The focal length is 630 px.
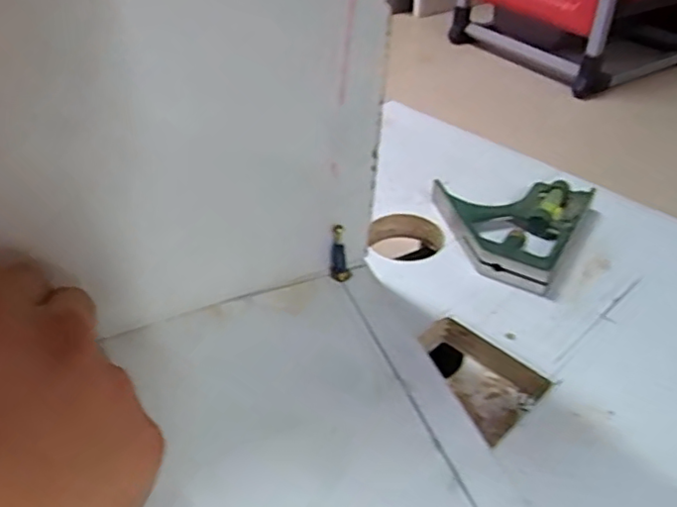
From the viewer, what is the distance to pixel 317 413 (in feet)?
0.883

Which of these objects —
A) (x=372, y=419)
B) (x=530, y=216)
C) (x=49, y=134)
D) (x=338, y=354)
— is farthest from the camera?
(x=530, y=216)

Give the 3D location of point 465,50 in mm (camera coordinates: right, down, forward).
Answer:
(269, -430, 1335)

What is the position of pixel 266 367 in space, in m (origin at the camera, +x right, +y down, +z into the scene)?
(-0.033, 0.052, 0.288)

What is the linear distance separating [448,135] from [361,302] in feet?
0.725

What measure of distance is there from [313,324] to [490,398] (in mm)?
98

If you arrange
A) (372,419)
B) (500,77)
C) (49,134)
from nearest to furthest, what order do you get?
(49,134) < (372,419) < (500,77)

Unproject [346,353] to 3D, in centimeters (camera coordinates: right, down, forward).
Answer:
(0.4, 4.7, 29.4)

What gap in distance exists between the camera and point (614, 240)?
0.391m

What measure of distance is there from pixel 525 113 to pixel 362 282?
41.77 inches

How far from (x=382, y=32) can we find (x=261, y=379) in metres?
0.157

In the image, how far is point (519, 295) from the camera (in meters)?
0.353

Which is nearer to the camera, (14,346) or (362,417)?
(14,346)

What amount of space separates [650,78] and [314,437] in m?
1.258

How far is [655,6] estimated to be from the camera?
121.9 centimetres

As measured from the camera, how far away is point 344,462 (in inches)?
9.90

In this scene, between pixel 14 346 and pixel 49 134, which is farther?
pixel 49 134

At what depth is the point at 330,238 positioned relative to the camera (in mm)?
323

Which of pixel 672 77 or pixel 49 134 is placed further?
pixel 672 77

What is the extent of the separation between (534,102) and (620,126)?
186 mm

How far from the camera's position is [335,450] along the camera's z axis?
10.06 inches

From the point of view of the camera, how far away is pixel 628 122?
1103mm

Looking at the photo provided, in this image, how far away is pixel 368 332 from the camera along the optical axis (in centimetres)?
30.5
